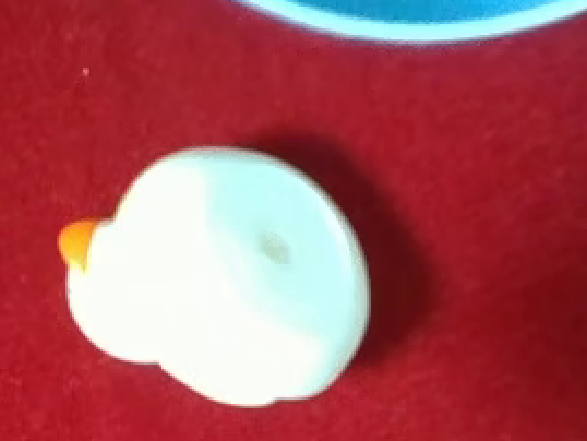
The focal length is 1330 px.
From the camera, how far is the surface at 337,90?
24.6 cm
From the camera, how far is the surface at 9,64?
24.9 cm
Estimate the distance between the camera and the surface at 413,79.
24.6 cm
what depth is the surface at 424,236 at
24.9 cm
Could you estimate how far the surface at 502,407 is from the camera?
25.1 cm
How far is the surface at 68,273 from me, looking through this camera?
24.3 cm
